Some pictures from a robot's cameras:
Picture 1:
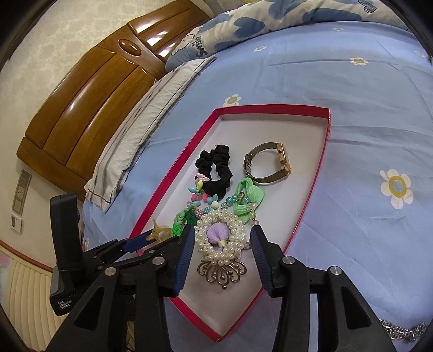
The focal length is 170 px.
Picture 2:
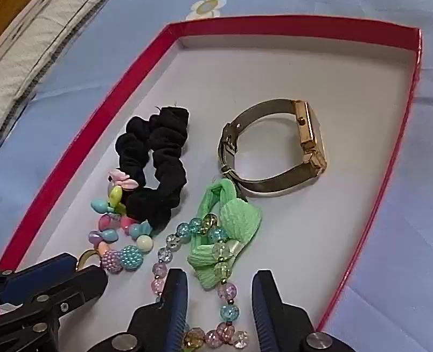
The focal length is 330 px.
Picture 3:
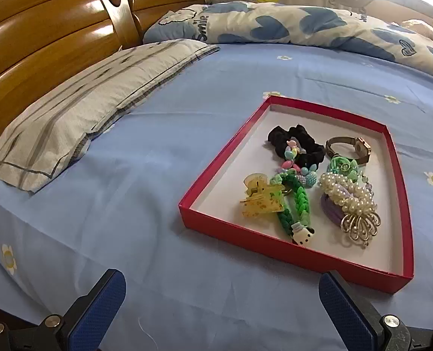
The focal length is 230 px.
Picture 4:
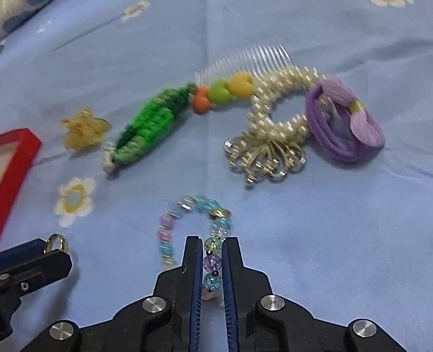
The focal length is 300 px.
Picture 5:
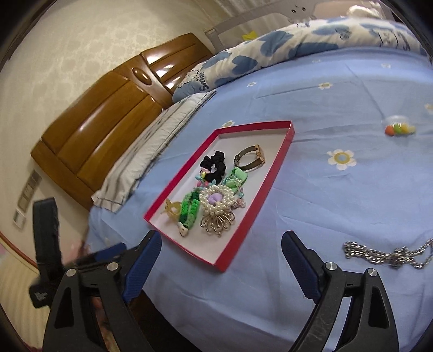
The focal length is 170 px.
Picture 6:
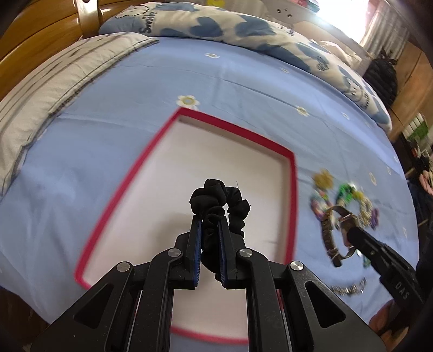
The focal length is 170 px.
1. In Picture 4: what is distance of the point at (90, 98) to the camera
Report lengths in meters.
0.294 m.
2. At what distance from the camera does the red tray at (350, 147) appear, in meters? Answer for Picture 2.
0.163 m.
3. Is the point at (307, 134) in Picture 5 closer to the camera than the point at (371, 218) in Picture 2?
Nope.
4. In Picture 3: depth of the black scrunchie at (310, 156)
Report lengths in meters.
0.258 m.
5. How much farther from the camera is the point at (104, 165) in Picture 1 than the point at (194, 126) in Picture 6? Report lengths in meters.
0.178 m.
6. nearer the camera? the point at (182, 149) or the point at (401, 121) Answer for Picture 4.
The point at (401, 121).
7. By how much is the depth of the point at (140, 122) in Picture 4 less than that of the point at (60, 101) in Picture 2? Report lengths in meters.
0.137 m.
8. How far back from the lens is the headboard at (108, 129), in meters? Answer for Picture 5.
0.775 m.
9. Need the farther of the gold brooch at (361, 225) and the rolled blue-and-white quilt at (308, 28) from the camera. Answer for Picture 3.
The rolled blue-and-white quilt.
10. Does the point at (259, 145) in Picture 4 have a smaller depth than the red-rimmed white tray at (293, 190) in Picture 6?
Yep.
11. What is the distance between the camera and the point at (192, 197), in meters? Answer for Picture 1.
0.225 m.
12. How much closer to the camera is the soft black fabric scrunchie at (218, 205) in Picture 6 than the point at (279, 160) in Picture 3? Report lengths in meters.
0.163 m.
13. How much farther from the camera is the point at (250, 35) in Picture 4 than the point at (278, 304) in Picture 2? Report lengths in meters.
0.150 m.
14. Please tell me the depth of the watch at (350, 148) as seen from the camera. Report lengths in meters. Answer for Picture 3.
0.299 m.
